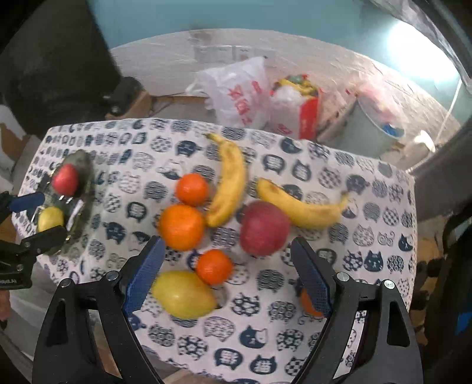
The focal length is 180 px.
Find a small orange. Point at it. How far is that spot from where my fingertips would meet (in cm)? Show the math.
Where the fingertips would meet: at (229, 241), depth: about 12.9 cm
Small orange: at (214, 266), depth: about 21.1 cm
Forward = object depth - fingertip depth = 21.1 - 12.9 = 8.2 cm
Right of the fingertips: about -1.9 cm
Down from the fingertips: about 5.6 cm
Total distance = sqrt(forward^2 + right^2 + down^2) = sqrt(8.2^2 + (-1.9)^2 + 5.6^2) = 10.1 cm
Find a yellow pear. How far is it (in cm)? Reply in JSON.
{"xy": [183, 294], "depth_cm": 18.3}
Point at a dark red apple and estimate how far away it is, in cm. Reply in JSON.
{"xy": [263, 227], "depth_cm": 20.1}
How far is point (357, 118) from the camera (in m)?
0.50
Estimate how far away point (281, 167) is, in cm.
28.5
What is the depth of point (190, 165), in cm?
30.3
